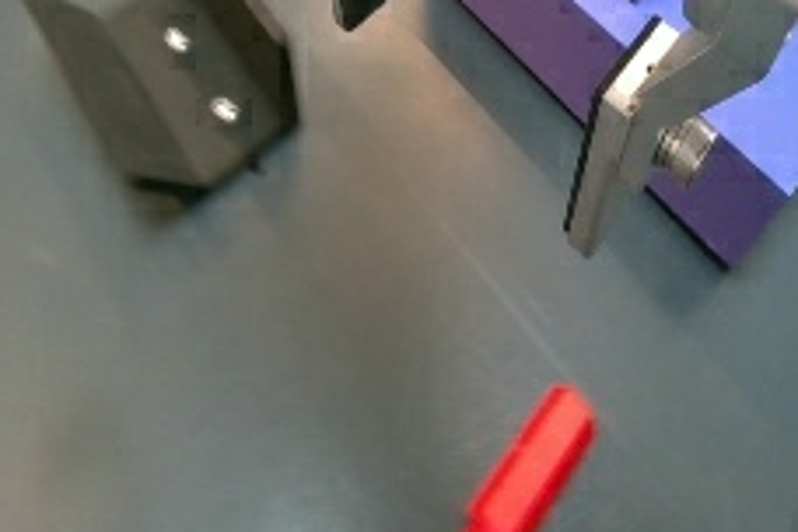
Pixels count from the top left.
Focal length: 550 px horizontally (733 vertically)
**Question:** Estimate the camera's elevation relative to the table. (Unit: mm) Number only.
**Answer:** 234

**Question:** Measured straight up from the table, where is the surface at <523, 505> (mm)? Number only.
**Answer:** 20

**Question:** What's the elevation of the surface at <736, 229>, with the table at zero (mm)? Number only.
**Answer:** 24

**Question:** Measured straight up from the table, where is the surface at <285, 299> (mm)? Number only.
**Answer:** 0

